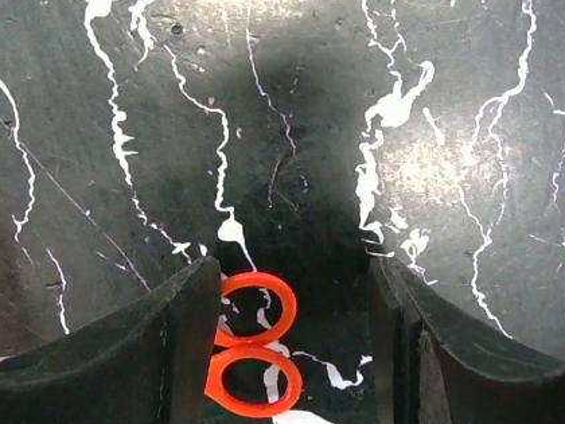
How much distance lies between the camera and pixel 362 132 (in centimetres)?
14.3

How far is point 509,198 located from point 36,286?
138 millimetres

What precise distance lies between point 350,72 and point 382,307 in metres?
0.062

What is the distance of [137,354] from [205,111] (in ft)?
0.255

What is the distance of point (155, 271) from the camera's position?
0.155m

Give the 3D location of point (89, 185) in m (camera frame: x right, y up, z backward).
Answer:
(-0.052, 0.007, -0.148)

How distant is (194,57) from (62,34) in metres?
0.033

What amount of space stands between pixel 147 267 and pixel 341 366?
66 millimetres

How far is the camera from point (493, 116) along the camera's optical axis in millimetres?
142

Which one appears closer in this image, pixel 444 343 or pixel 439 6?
pixel 444 343

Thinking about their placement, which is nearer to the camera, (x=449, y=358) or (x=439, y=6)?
(x=449, y=358)

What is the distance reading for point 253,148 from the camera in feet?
0.475

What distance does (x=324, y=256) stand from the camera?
6.05 inches

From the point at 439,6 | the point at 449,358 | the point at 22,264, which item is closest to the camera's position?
the point at 449,358

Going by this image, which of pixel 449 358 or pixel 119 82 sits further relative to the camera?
pixel 119 82

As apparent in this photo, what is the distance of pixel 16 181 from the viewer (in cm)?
14.7

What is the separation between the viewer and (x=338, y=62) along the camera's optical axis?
0.138 metres

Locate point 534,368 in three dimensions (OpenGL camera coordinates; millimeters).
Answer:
(33, -21, -67)

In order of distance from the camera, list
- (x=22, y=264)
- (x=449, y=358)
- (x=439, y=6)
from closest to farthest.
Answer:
(x=449, y=358) < (x=439, y=6) < (x=22, y=264)

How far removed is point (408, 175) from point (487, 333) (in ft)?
0.223

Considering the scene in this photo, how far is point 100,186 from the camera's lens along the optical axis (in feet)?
0.484

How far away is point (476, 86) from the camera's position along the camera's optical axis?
0.140 m

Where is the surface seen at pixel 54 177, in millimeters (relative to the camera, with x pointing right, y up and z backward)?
(-61, 9, -147)
